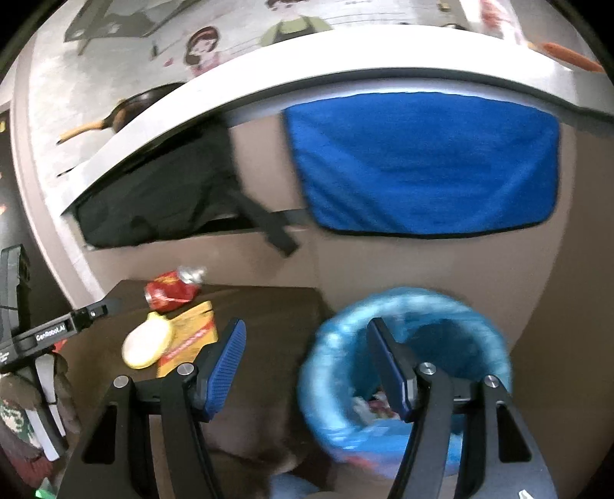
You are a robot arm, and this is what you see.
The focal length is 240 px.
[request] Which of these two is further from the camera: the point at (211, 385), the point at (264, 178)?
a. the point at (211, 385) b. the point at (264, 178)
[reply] b
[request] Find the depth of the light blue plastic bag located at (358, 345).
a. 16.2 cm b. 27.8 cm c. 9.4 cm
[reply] b
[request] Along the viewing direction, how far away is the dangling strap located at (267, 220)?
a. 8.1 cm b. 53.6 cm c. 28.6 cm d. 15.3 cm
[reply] c
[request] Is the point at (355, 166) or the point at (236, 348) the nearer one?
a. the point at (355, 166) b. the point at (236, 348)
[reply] b
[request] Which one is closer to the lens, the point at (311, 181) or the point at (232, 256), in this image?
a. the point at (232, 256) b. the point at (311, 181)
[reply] b
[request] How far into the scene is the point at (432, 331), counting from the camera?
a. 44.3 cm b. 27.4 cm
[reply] b
